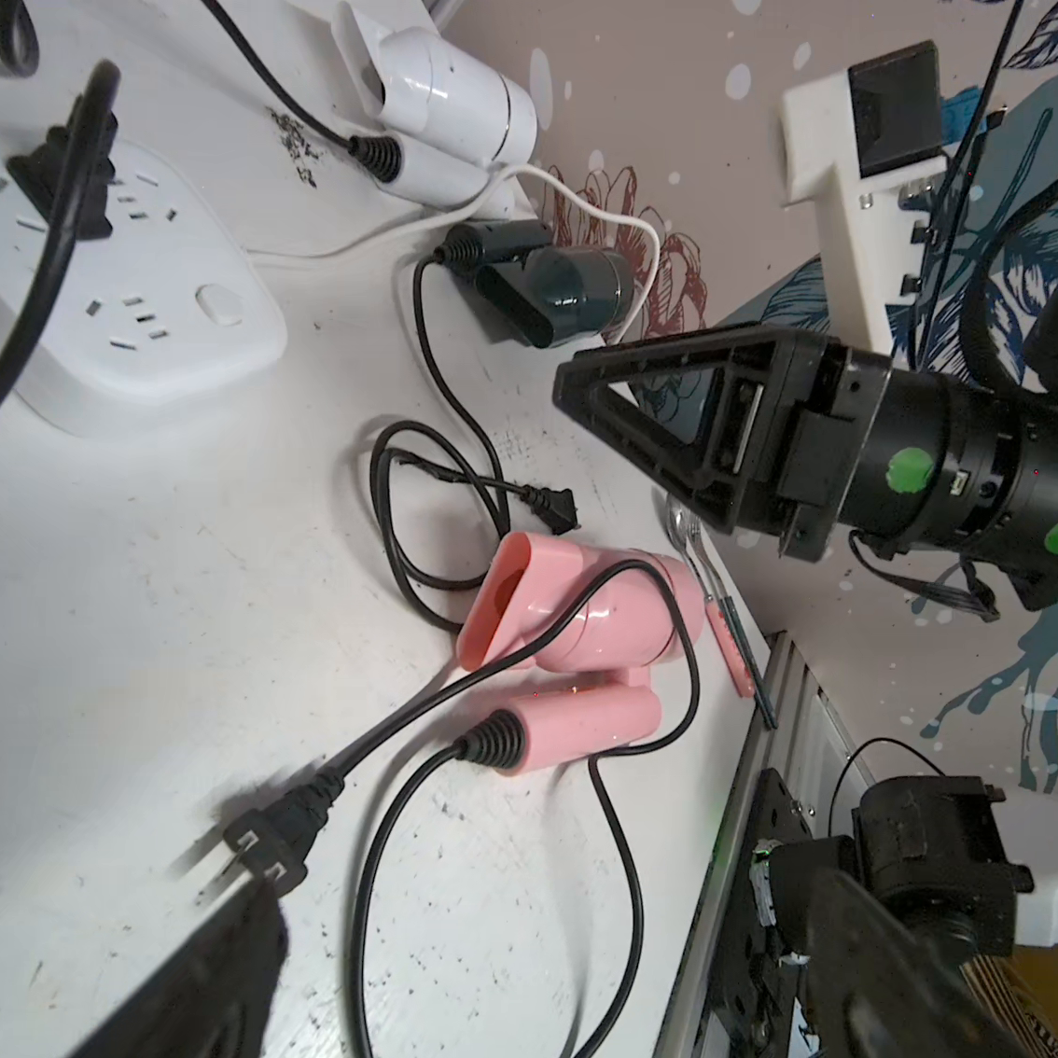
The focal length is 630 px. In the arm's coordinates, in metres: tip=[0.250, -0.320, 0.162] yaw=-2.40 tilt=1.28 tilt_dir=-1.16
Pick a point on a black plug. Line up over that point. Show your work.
Black plug: at (275, 833)
Going straight down, the gripper lands at: (147, 984)
Error right in the picture ≈ 0.017 m
Error up in the picture ≈ 0.038 m
Picture right, in the arm's axes = (cos(yaw), sin(yaw)) = (cos(-2.40), sin(-2.40)) = (-0.737, -0.675)
Picture up, in the arm's axes = (-sin(yaw), cos(yaw)) = (0.675, -0.737)
Move = error right × picture right + error up × picture up = 0.017 × (-0.737, -0.675) + 0.038 × (0.675, -0.737) = (0.013, -0.039) m
Target = tip + move = (0.250, -0.320) + (0.013, -0.039) = (0.263, -0.359) m
Length of the move = √(0.013² + (-0.039)²) = 0.041 m
Already lined up (within 0.02 m)? 0.041 ≥ 0.02, so no
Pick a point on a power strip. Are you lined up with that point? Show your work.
Power strip: at (163, 324)
Going straight down, the gripper lands at: (147, 984)
Error right in the picture ≈ -0.074 m (measured in the arm's xy plane; from this camera angle, the point appears right of the landing spot)
Error up in the picture ≈ 0.177 m
Picture right, in the arm's axes = (cos(yaw), sin(yaw)) = (cos(-2.40), sin(-2.40)) = (-0.737, -0.675)
Picture up, in the arm's axes = (-sin(yaw), cos(yaw)) = (0.675, -0.737)
Move = error right × picture right + error up × picture up = -0.074 × (-0.737, -0.675) + 0.177 × (0.675, -0.737) = (0.174, -0.080) m
Target = tip + move = (0.250, -0.320) + (0.174, -0.080) = (0.424, -0.400) m
Length of the move = √(0.174² + (-0.080)²) = 0.192 m
Lined up (within 0.02 m)? 0.192 ≥ 0.02, so no
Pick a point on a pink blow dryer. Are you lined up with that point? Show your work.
Pink blow dryer: at (617, 639)
Going straight down, the gripper lands at: (147, 984)
Error right in the picture ≈ 0.158 m
Error up in the picture ≈ 0.149 m
Picture right, in the arm's axes = (cos(yaw), sin(yaw)) = (cos(-2.40), sin(-2.40)) = (-0.737, -0.675)
Picture up, in the arm's axes = (-sin(yaw), cos(yaw)) = (0.675, -0.737)
Move = error right × picture right + error up × picture up = 0.158 × (-0.737, -0.675) + 0.149 × (0.675, -0.737) = (-0.016, -0.216) m
Target = tip + move = (0.250, -0.320) + (-0.016, -0.216) = (0.234, -0.536) m
Length of the move = √((-0.016)² + (-0.216)²) = 0.217 m
Lined up (within 0.02 m)? 0.217 ≥ 0.02, so no
